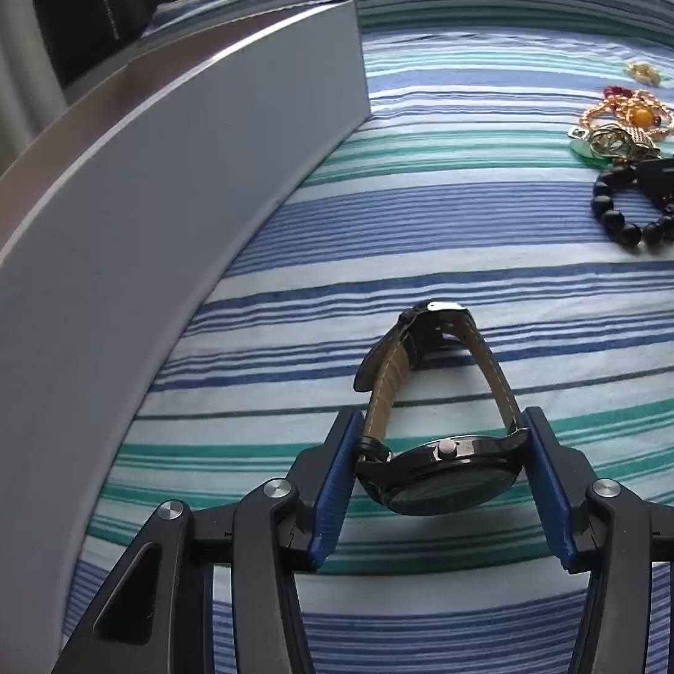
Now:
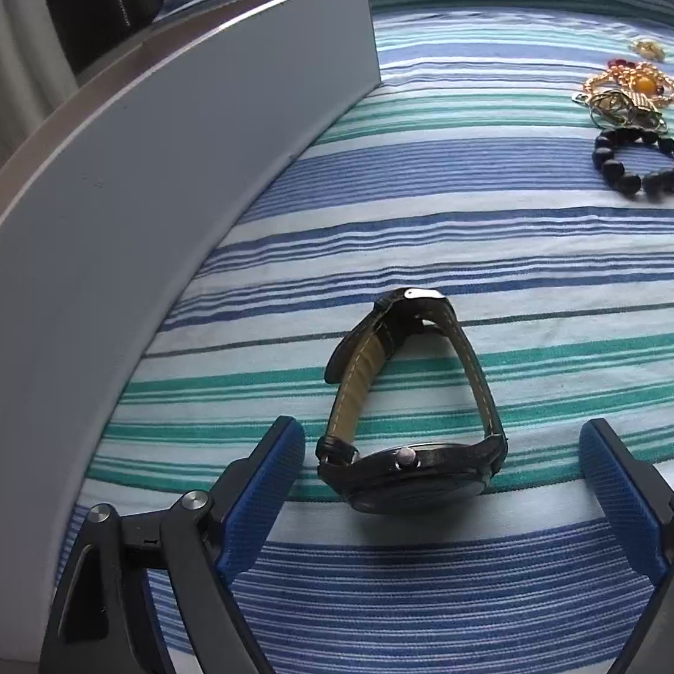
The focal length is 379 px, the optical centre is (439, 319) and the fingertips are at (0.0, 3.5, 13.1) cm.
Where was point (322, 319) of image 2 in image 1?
[317, 392]
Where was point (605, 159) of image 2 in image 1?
[604, 209]
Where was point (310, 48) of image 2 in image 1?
[295, 83]
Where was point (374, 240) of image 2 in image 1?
[365, 304]
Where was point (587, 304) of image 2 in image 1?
[584, 373]
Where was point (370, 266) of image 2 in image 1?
[363, 333]
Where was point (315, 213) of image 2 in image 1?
[304, 269]
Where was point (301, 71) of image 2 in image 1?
[287, 109]
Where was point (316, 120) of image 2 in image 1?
[305, 159]
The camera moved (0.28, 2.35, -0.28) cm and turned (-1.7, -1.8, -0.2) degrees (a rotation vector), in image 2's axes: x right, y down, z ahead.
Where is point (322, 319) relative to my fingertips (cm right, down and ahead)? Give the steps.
Same point in image 1: (317, 392)
Lens distortion: small
Without the rotation = (317, 392) rotated by (1.7, 1.8, 0.2) degrees = (330, 379)
Parallax in y = 379 - 319 = 60 px
Pixels from centre = 379 - 319 = 60 px
Depth = (focal length * move down - pixels from centre * move ahead) / parallax = (379 * 2.35 - 60 * (-0.28)) / 60 = (890.65 - (-16.8)) / 60 = 907.45 / 60 = 15.1 cm
Right of the camera = (x - centre x) * depth / focal length = (322 - 439) * 15.1 / 379 = -4.7 cm
Down from the camera = (y - centre y) * depth / focal length = (319 - 319) * 15.1 / 379 = 0.0 cm
From the fingertips = (right, down, depth) - fingertips = (-4.7, 0.0, 15.1) - (0.0, 3.5, 13.1) = (-4.7, -3.5, 2.0) cm
Would the fingertips close on that exact spot? no
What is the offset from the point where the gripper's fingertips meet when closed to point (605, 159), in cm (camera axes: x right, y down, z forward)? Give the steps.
Same point in image 1: (604, 209)
Lens distortion: too large to triangulate
Depth: about 18.0 cm
Right of the camera: about 9.1 cm
Down from the camera: about -8.8 cm
From the fingertips = (right, down, depth) - fingertips = (9.1, -8.8, 18.0) - (0.0, 3.5, 13.1) = (9.1, -12.3, 4.9) cm
Would the fingertips close on that exact spot? no
